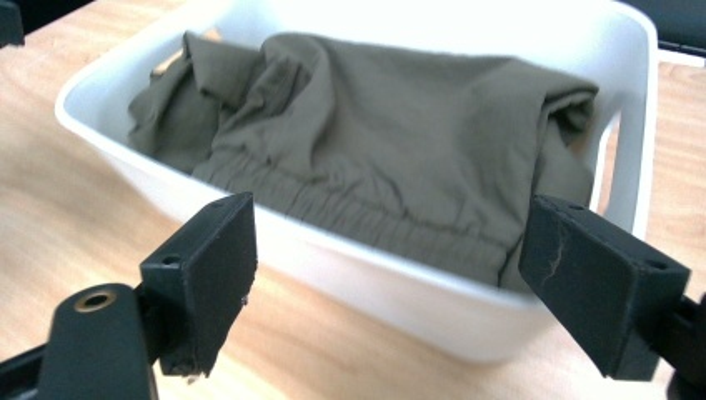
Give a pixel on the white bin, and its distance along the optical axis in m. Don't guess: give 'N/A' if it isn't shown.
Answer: (465, 20), 0.242 m
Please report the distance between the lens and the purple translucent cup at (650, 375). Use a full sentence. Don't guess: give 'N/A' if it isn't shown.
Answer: N/A
